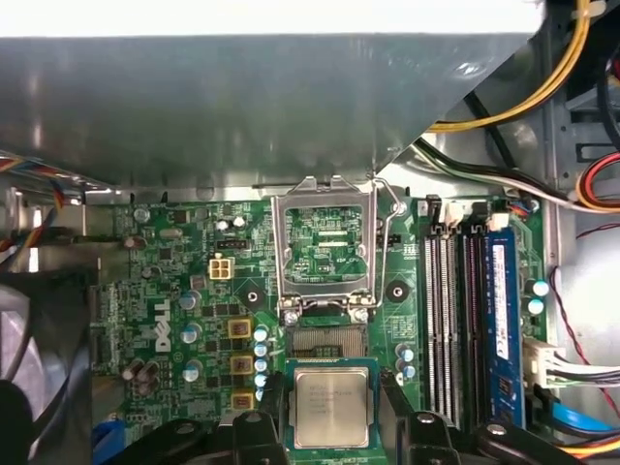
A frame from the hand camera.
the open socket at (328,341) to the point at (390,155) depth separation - 5.3 cm
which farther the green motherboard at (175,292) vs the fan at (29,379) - the green motherboard
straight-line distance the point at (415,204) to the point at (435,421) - 12.1 cm
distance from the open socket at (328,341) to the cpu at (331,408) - 5.0 cm
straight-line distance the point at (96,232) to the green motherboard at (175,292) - 4.7 cm
